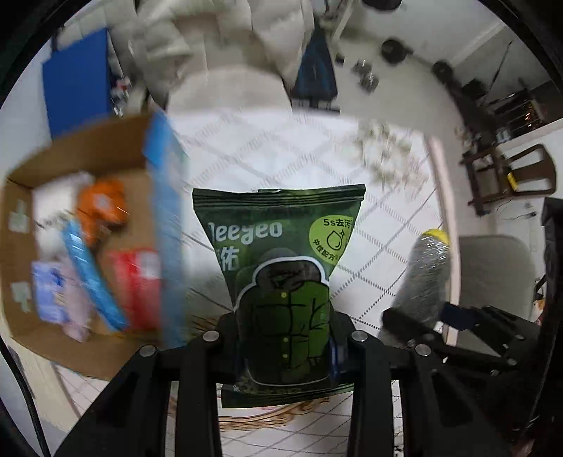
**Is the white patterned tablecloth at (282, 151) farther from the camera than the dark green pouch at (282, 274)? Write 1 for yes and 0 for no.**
1

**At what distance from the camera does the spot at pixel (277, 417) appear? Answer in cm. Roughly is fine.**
Estimated at 25 centimeters.

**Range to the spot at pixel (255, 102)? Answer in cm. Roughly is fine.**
59 centimeters, roughly.

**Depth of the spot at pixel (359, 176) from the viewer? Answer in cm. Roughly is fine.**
Somewhere near 29 centimeters.

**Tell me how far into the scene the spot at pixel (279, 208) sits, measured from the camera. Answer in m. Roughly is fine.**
Roughly 0.08 meters.

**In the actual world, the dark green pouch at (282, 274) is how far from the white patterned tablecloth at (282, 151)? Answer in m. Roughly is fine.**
I'd say 0.24 meters.

